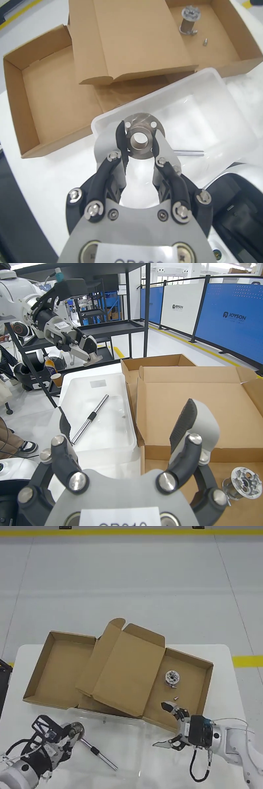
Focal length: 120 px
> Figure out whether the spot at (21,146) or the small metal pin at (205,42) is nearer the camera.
spot at (21,146)
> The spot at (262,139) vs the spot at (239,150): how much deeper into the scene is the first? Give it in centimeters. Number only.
6.7
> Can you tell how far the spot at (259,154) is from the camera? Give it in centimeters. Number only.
31.8
